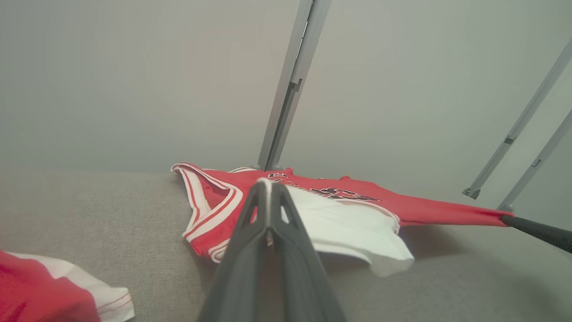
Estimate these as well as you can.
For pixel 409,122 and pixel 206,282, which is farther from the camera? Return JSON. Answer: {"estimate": "pixel 409,122"}
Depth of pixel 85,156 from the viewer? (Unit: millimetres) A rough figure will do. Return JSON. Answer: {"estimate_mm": 560}
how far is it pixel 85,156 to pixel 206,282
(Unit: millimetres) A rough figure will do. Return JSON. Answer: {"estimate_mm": 545}
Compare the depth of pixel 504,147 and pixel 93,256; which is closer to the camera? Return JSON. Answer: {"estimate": "pixel 93,256"}
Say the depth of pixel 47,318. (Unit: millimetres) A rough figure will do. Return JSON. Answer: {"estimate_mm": 133}
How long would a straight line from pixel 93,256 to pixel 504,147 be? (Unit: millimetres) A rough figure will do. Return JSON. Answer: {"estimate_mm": 1411}
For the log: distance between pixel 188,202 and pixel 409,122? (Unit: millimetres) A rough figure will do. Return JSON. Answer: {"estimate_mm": 786}
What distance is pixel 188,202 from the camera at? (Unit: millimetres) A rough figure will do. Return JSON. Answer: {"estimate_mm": 307}
